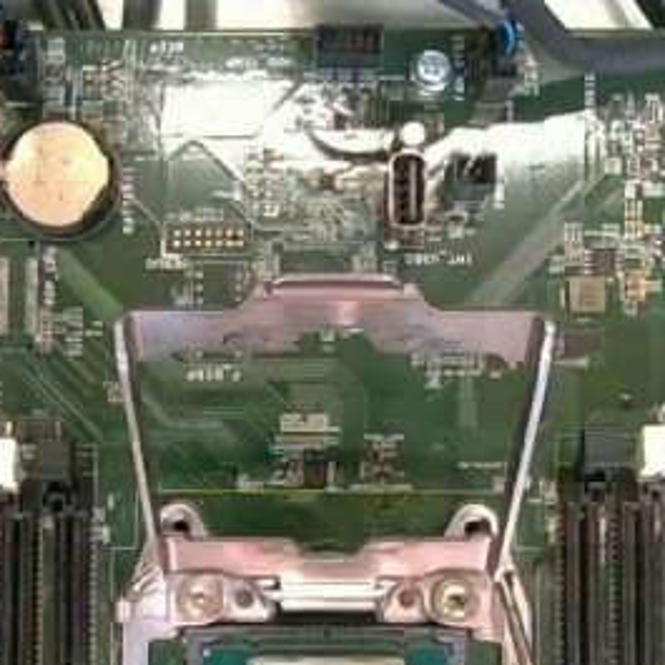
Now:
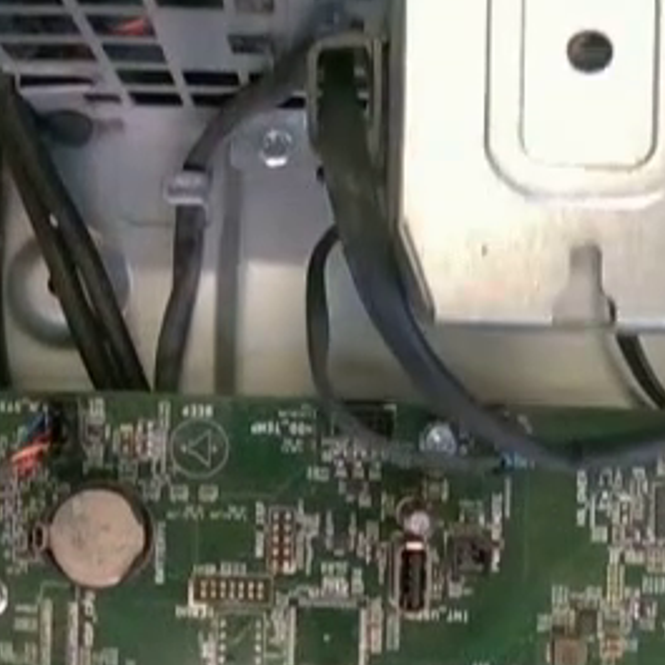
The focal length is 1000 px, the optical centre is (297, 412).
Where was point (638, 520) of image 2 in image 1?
[655, 150]
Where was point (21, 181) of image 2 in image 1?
out of view
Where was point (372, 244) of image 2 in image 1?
out of view
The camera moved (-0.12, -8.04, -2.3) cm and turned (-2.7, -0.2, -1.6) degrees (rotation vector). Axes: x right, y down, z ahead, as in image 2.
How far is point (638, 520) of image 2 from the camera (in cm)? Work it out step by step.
Same point in image 1: (655, 150)
Lens distortion: small
With the camera's turn undone = (655, 150) rotated by (2.7, 0.2, 1.6) degrees = (672, 109)
Disparity in y = 109 - 520 = -411 px
Pixels from centre = 109 - 412 = -303 px
Depth = (focal length * move down - pixels from centre * move ahead) / disparity = (1000 * (-8.04) - (-303) * (-2.3)) / (-411) = (-8040 - 696.9) / (-411) = -8736.9 / (-411) = 21.3 cm
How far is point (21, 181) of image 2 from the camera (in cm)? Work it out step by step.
Same point in image 1: out of view, so can't triangulate
Depth ~ 21.9 cm
